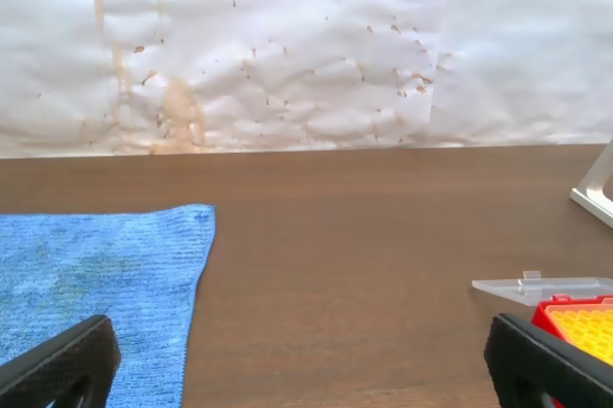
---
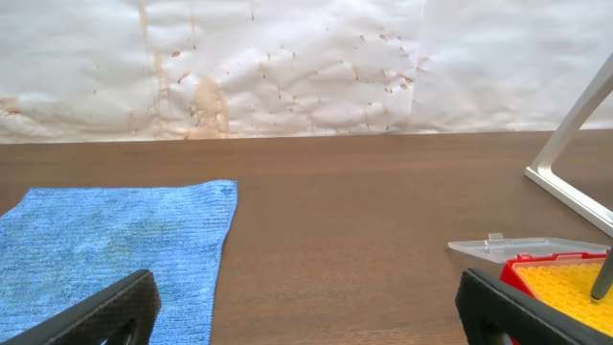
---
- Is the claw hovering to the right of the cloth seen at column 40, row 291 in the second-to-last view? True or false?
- True.
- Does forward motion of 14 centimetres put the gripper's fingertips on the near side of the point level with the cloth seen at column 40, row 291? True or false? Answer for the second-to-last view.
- True.
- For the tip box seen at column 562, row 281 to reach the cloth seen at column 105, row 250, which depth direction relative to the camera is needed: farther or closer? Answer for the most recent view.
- Farther.
